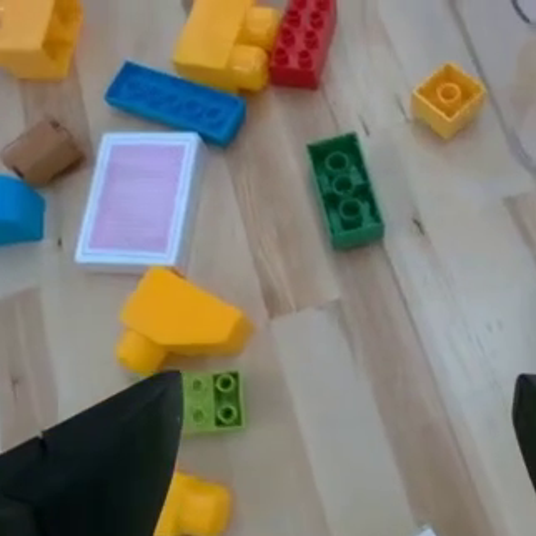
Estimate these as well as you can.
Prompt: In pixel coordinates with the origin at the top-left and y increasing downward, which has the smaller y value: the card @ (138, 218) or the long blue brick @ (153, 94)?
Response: the long blue brick

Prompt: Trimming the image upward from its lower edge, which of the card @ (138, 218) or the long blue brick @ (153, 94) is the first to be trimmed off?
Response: the card

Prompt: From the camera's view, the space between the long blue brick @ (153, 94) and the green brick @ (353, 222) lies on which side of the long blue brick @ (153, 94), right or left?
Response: right

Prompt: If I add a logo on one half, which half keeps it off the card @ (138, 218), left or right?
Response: right

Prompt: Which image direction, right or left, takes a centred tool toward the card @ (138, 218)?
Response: left

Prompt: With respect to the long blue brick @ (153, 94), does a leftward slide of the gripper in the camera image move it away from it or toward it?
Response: toward it

